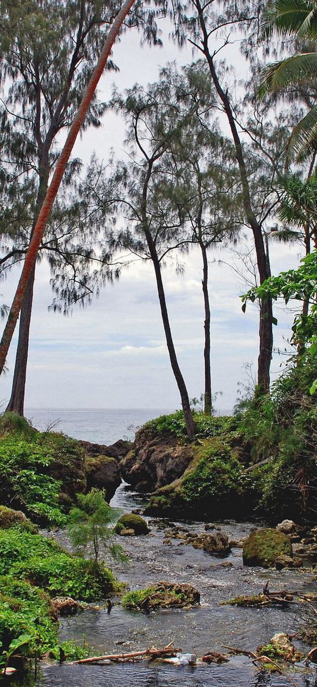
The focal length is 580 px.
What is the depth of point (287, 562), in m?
9.602
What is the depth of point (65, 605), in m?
6.965
